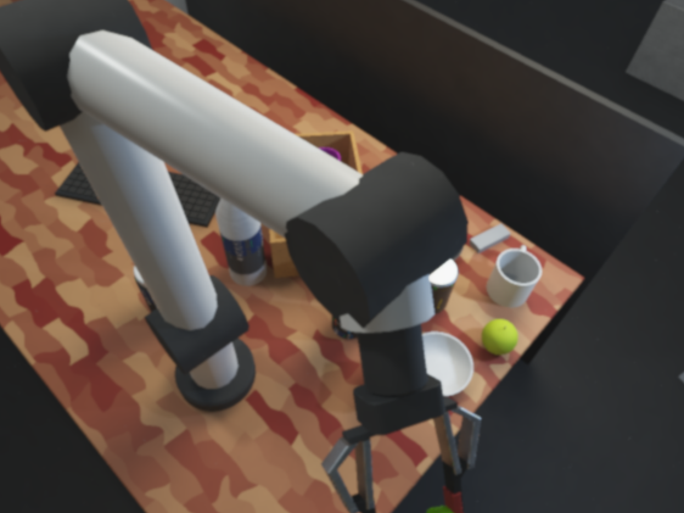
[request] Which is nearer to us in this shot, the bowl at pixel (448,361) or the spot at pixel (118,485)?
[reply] The bowl at pixel (448,361).
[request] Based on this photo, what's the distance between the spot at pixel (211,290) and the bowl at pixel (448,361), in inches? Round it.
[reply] Around 19 inches.
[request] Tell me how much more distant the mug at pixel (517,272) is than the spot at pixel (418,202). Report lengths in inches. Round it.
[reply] Around 27 inches.
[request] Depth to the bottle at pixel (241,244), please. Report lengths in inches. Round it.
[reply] Around 38 inches.
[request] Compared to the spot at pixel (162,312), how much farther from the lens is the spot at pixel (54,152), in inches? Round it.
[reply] Around 22 inches.
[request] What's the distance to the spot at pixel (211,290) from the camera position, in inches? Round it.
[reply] Around 30 inches.
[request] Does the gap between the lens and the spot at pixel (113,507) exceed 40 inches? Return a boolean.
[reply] True
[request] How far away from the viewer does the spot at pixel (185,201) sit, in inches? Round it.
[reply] Around 47 inches.
